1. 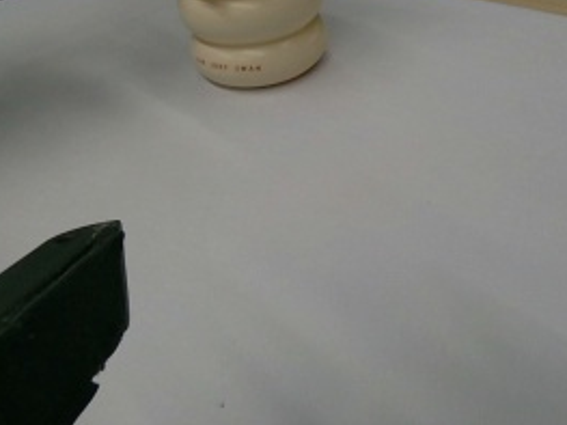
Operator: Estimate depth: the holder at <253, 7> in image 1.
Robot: 11.5 inches.
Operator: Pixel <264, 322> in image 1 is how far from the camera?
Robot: 7.7 inches.
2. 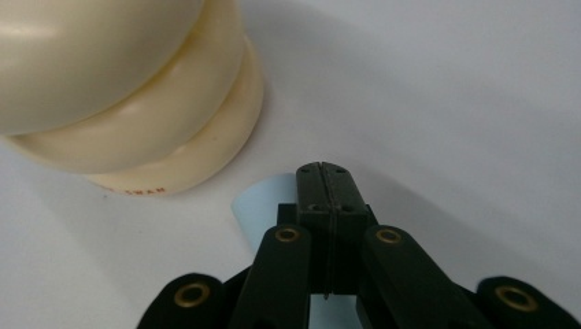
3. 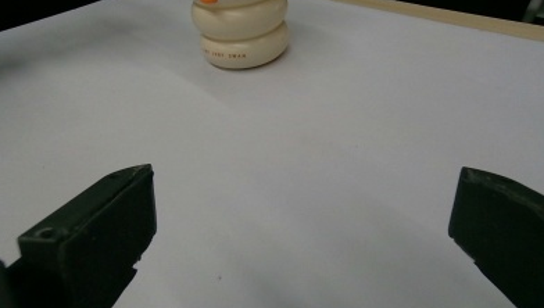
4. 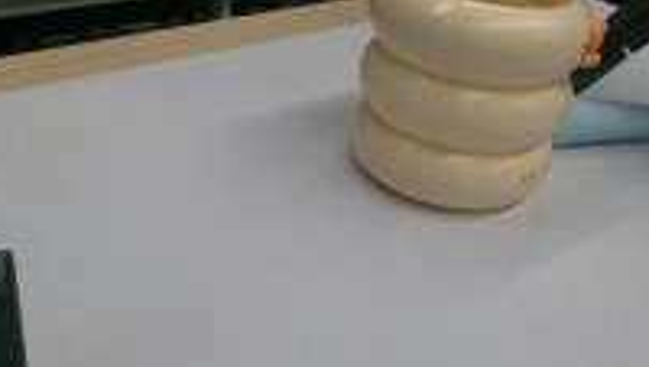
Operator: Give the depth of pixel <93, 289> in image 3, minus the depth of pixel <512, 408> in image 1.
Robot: -3.7 inches.
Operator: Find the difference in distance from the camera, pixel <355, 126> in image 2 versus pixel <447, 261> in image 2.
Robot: 1.1 inches.
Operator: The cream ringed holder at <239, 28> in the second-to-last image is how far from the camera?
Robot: 11.4 inches.
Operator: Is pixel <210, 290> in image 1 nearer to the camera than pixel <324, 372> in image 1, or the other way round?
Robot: Pixel <324, 372> in image 1.
